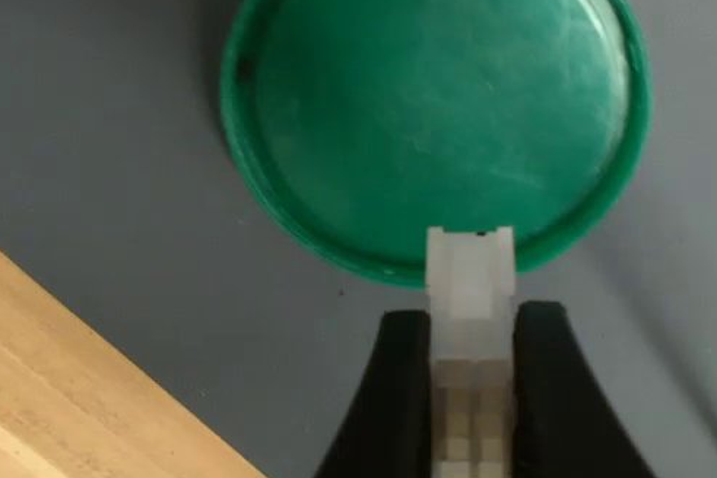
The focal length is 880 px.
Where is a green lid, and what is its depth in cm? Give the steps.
Position in the image: (434, 78)
Opposite edges: (220, 120), (644, 52)
Apparent size = √((644 − 220)² + (120 − 52)²) = 429 px
True size ≈ 8.9 cm
Depth = focal length × true size / apparent size = 880 × 8.9 / 429 = 18.3 cm
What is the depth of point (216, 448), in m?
0.232
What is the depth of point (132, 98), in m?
0.187
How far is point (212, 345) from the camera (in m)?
0.217
